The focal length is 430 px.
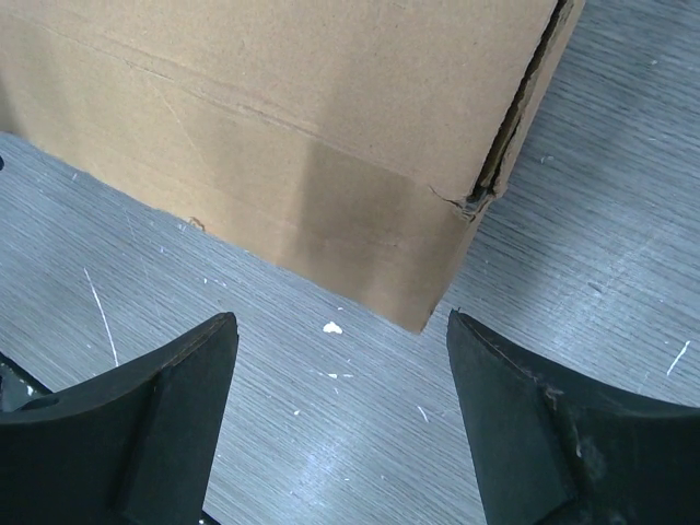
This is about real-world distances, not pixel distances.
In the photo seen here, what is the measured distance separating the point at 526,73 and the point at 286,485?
0.263 metres

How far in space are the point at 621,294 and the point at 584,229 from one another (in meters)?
0.031

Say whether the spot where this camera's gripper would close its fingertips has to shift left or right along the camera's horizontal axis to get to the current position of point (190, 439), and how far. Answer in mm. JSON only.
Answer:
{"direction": "left", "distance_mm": 36}

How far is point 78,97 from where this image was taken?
170mm

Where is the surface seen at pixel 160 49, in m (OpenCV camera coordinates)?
(-0.064, -0.075, 0.147)

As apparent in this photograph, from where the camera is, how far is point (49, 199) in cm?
28.4

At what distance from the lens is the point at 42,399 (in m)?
0.076

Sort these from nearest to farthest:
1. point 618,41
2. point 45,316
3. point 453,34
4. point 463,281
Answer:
1. point 453,34
2. point 618,41
3. point 463,281
4. point 45,316

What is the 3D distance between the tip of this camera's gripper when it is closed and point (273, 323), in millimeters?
101

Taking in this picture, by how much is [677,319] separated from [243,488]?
266mm

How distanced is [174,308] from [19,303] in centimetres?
15.6

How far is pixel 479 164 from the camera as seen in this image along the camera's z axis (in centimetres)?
12.0

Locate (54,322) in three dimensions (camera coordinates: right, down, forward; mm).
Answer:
(-216, 41, 317)

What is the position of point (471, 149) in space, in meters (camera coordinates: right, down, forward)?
(0.036, -0.033, 0.119)

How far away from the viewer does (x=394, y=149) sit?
0.418ft

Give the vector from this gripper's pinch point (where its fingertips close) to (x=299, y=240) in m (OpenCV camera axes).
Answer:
(-0.014, -0.028, 0.005)

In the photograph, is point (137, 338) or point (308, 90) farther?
point (137, 338)

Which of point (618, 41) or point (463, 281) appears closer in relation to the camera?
point (618, 41)

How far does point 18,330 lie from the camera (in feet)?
1.104

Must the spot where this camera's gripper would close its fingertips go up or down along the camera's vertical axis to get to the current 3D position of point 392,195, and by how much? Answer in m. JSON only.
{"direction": "up", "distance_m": 0.040}

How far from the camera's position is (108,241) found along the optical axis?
27.4 centimetres

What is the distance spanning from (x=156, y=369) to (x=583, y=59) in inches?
6.96

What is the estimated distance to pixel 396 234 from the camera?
0.449ft

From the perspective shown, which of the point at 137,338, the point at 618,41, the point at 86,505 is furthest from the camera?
the point at 137,338

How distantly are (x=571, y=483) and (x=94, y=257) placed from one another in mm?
297

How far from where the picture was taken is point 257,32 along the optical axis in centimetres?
13.3

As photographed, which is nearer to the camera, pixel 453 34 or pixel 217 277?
pixel 453 34
